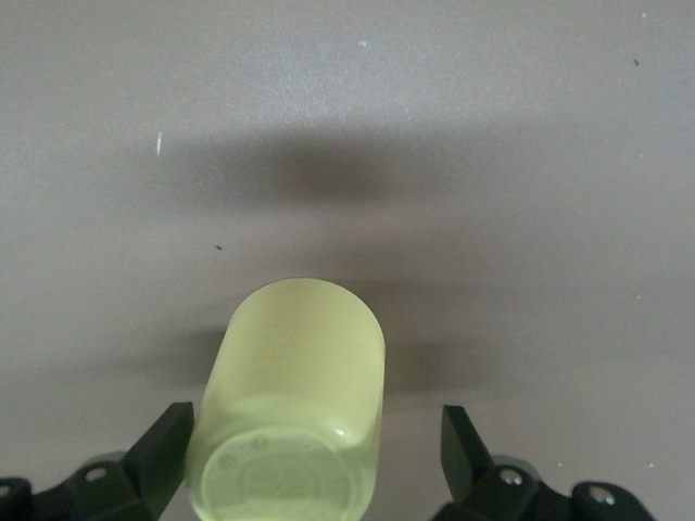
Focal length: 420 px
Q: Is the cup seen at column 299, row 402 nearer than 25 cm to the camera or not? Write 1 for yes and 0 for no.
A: 1
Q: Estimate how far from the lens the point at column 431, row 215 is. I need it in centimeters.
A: Roughly 18.4 cm
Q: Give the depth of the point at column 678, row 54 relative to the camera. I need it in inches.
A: Roughly 6.6 in
